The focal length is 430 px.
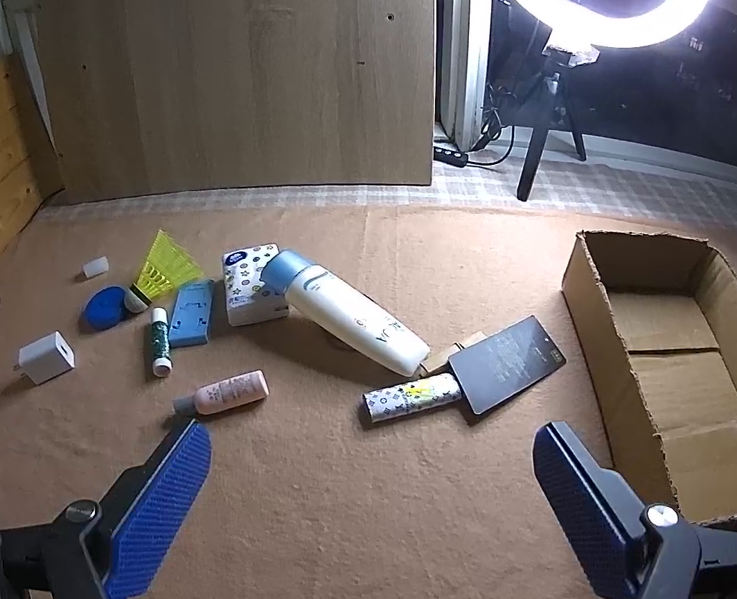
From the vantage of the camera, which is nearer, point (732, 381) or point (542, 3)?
point (732, 381)

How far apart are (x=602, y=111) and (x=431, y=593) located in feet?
2.28

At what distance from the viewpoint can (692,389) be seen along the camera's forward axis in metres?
0.28

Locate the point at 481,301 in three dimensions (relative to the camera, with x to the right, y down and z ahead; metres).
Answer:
(0.101, 0.002, 0.376)

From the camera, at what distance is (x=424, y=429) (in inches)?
11.46

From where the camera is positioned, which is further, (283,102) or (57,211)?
(57,211)

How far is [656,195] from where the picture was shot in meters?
0.52

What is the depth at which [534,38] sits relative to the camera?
43.3 centimetres

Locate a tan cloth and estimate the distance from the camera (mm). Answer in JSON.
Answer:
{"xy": [368, 553], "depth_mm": 230}

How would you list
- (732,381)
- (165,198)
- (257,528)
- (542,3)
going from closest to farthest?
(257,528), (732,381), (542,3), (165,198)

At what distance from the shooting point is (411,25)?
1.352 ft

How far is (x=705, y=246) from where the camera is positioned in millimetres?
329

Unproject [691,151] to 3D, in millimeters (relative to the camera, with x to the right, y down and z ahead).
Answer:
(592, -274, 584)

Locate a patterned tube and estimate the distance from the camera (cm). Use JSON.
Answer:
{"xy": [413, 399], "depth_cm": 29.7}

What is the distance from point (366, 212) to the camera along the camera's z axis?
1.572 ft

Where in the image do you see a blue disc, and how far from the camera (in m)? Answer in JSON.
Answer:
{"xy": [105, 307], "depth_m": 0.374}

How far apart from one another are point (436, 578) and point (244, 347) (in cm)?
23.5

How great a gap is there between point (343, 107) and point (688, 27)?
41.2 cm

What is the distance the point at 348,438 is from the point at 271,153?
1.245ft

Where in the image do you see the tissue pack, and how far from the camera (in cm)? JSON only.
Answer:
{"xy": [247, 283], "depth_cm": 36.4}

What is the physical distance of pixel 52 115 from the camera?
1.569 ft
